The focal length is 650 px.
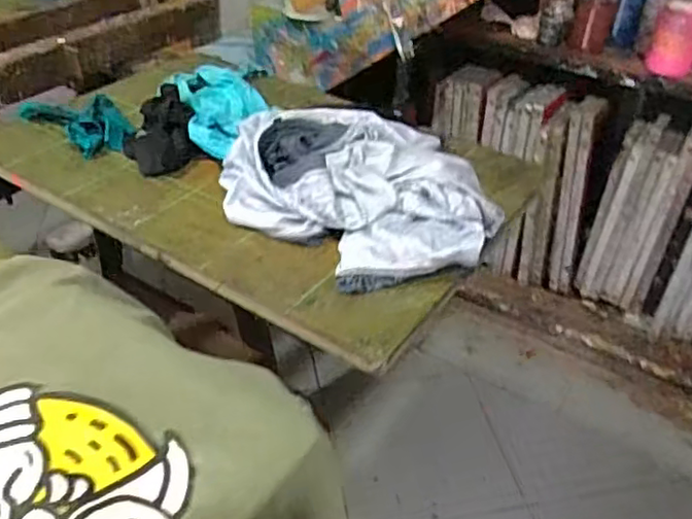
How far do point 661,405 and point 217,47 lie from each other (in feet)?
5.79

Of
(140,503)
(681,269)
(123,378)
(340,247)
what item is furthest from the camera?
(681,269)

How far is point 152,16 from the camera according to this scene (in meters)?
1.10

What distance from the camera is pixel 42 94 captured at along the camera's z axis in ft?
3.22

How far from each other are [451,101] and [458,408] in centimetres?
89.6

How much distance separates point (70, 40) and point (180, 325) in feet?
2.39

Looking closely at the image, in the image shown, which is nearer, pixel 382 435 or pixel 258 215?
pixel 258 215

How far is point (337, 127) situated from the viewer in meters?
0.77

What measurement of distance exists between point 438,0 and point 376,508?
4.028ft

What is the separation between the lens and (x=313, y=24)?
6.120 feet

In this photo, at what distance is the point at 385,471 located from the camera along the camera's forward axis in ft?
4.98

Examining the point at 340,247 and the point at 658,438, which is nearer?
the point at 340,247

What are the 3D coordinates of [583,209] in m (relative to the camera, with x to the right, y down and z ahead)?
(0.677, -0.142, 1.866)

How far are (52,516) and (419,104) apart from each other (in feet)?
5.99

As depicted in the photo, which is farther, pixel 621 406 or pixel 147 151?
pixel 621 406

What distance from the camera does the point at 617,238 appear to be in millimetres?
1855

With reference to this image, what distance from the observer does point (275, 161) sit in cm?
71.1

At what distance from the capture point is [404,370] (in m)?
1.58

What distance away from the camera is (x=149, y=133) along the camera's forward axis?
2.571ft

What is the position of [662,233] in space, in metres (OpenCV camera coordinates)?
(0.866, -0.072, 1.791)

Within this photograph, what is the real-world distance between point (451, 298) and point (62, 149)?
139.3 centimetres

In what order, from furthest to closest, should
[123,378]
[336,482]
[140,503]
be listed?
[336,482] > [123,378] > [140,503]

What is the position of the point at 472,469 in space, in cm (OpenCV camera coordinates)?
(29.8, 49.5, 155.0)
